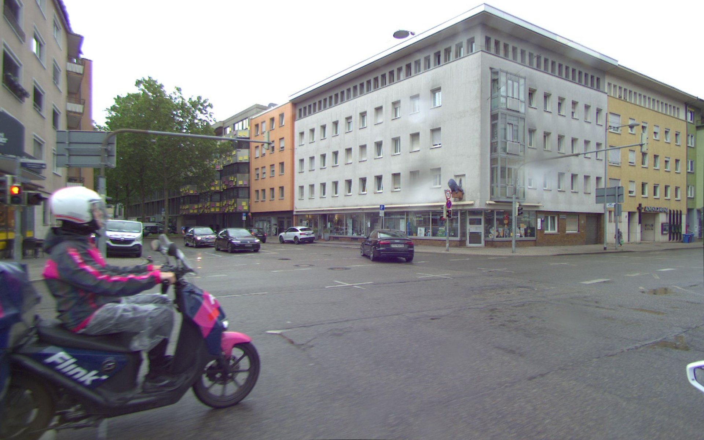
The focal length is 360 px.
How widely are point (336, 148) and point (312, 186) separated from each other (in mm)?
4922

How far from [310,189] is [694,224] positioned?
4568cm

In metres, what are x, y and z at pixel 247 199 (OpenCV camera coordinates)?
(-14.93, -3.15, 50.36)

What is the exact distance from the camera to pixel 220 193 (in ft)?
191

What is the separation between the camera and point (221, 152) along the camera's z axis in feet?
177

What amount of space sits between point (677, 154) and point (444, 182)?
33.2 meters

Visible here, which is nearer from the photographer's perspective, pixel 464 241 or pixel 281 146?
pixel 464 241

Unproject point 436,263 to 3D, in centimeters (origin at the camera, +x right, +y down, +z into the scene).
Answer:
(307, 148, 1354)

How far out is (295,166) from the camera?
41427 mm

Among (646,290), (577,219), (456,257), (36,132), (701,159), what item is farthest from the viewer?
(701,159)

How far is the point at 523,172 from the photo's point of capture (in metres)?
27.3

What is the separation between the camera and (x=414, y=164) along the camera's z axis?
2886 cm

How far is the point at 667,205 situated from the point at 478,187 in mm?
29803

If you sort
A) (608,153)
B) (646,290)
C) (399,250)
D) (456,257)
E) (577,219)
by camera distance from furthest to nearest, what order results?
(608,153) → (577,219) → (456,257) → (399,250) → (646,290)

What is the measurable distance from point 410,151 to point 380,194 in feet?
15.2

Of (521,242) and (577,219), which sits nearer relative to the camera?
(521,242)

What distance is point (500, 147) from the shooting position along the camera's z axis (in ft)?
82.8

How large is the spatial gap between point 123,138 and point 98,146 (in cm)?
3912

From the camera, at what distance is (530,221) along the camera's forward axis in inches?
1119

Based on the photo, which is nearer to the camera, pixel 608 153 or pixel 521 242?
pixel 521 242

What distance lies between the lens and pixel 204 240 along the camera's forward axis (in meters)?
26.1

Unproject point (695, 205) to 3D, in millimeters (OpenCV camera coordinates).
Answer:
(40925, -1944, 43415)

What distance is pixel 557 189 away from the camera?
2940cm
